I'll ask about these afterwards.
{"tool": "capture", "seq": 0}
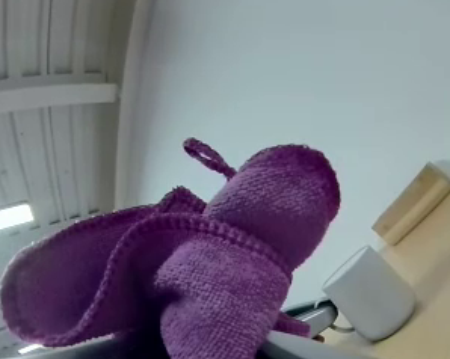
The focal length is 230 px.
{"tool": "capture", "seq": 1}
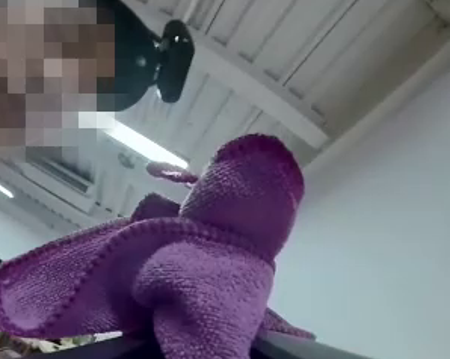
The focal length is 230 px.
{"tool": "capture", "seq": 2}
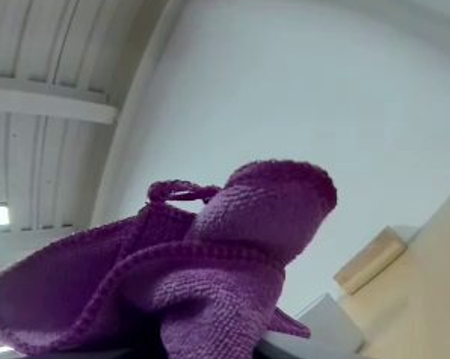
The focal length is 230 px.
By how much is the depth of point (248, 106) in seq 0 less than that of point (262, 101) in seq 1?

66.2 centimetres

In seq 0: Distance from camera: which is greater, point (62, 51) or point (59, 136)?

Point (59, 136)

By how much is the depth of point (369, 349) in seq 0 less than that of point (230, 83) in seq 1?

140.4 centimetres

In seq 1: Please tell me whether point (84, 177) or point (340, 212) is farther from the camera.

Point (84, 177)

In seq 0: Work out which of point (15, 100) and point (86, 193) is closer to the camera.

Point (15, 100)

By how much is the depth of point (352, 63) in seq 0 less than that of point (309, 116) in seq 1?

104.5 centimetres

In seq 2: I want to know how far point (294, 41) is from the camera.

88.1 centimetres

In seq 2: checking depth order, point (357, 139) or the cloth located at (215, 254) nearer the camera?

The cloth located at (215, 254)

